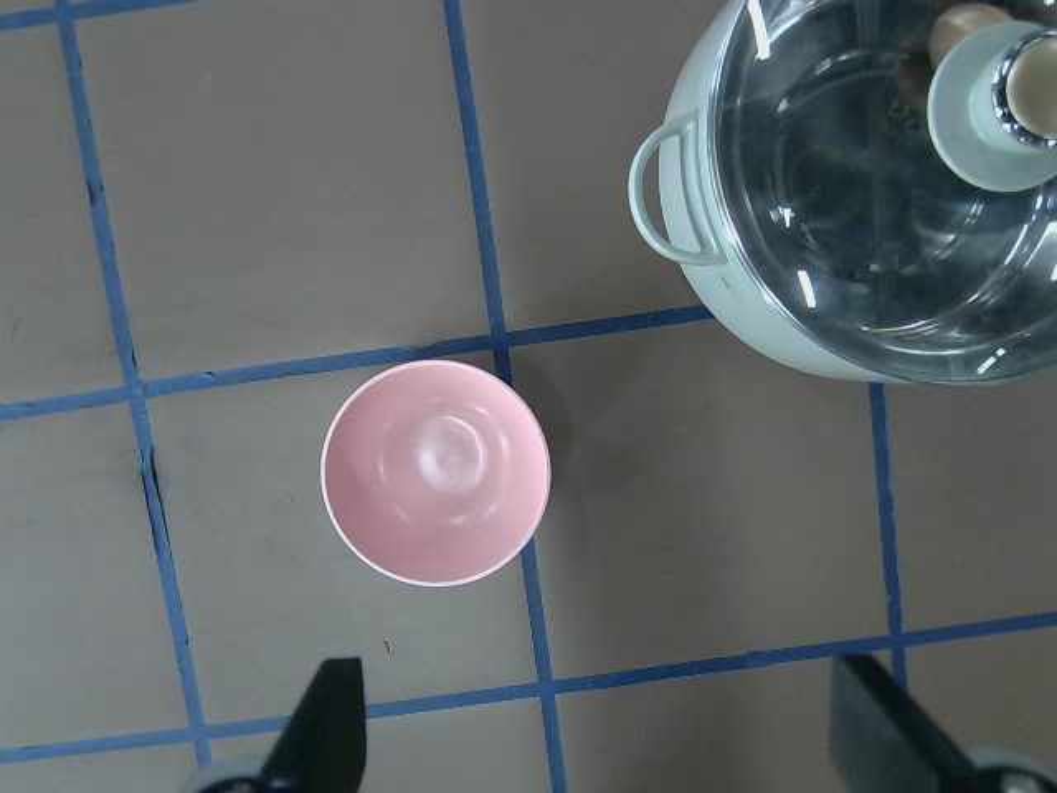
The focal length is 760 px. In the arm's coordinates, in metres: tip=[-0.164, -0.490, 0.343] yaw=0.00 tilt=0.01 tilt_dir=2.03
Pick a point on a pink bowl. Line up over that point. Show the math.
Pink bowl: at (435, 466)
Where the gripper would land: (555, 437)
Error right in the image ≈ -0.078 m
Error up in the image ≈ -0.018 m
Image right, in the arm's axes = (cos(yaw), sin(yaw)) = (cos(0.00), sin(0.00)) = (1.000, 0.000)
Image up, in the arm's axes = (-sin(yaw), cos(yaw)) = (0.000, 1.000)
Move = error right * image right + error up * image up = -0.078 * (1.000, 0.000) + (-0.018) * (0.000, 1.000) = (-0.078, -0.018) m
New position = tip + move = (-0.164, -0.490) + (-0.078, -0.018) = (-0.242, -0.508) m
Length of the move = sqrt((-0.078)^2 + (-0.018)^2) = 0.080 m
Lined up before the move (within 0.02 m)? 0.080 >= 0.02, so no
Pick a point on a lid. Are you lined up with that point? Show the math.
Lid: at (948, 260)
Where the gripper would land: (555, 437)
Error right in the image ≈ 0.219 m
Error up in the image ≈ 0.107 m
Image right, in the arm's axes = (cos(yaw), sin(yaw)) = (cos(0.00), sin(0.00)) = (1.000, 0.000)
Image up, in the arm's axes = (-sin(yaw), cos(yaw)) = (0.000, 1.000)
Move = error right * image right + error up * image up = 0.219 * (1.000, 0.000) + 0.107 * (0.000, 1.000) = (0.219, 0.107) m
New position = tip + move = (-0.164, -0.490) + (0.219, 0.107) = (0.055, -0.383) m
Length of the move = sqrt(0.219^2 + 0.107^2) = 0.244 m
Lined up (within 0.02 m)? 0.244 >= 0.02, so no
